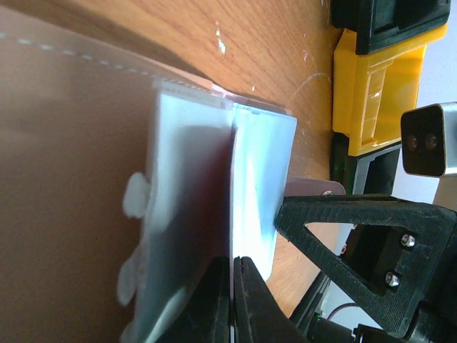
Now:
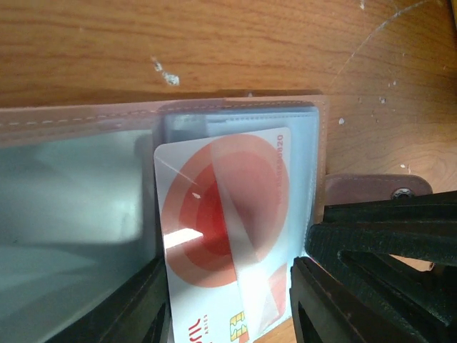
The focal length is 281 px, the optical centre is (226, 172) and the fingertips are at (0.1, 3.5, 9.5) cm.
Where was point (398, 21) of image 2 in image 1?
[315, 80]
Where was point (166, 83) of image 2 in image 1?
[218, 48]
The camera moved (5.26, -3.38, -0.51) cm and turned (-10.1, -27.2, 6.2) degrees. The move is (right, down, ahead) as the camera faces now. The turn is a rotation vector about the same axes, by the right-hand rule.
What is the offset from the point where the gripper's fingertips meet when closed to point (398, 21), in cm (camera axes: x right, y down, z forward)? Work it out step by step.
In image 1: (315, 80)
Lens distortion: small
Corrected for the turn = (315, 80) rotated by (10.1, 27.2, -6.2) degrees = (505, -48)
Shift in x = 505 - 398 = 107 px
Pixels from centre = 505 - 226 = 279 px
Depth = (focal length * move right - pixels from centre * move ahead) / shift = (281 * 5.26 - 279 * (-0.51)) / 107 = (1478.06 - (-142.29)) / 107 = 1620.35 / 107 = 15.1 cm
Right of the camera: about 9.4 cm
Down from the camera: about -8.2 cm
From the fingertips = (right, down, depth) - fingertips = (9.4, -8.2, 15.1) - (0.1, 3.5, 9.5) = (9.3, -11.7, 5.6) cm
Between the fingers? no
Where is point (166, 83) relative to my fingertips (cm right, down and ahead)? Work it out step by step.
In image 1: (218, 48)
Lens distortion: small
Corrected for the turn = (218, 48) rotated by (10.1, 27.2, -6.2) degrees = (347, -41)
Shift in x = 347 - 166 = 181 px
Pixels from centre = 347 - 226 = 121 px
Depth = (focal length * move right - pixels from centre * move ahead) / shift = (281 * 5.26 - 121 * (-0.51)) / 181 = (1478.06 - (-61.71)) / 181 = 1539.77 / 181 = 8.5 cm
Right of the camera = (x - centre x) * depth / focal length = (166 - 226) * 8.5 / 281 = -1.8 cm
Down from the camera = (y - centre y) * depth / focal length = (83 - 172) * 8.5 / 281 = -2.7 cm
From the fingertips = (right, down, depth) - fingertips = (-1.8, -2.7, 8.5) - (0.1, 3.5, 9.5) = (-1.9, -6.2, -1.0) cm
Between the fingers? no
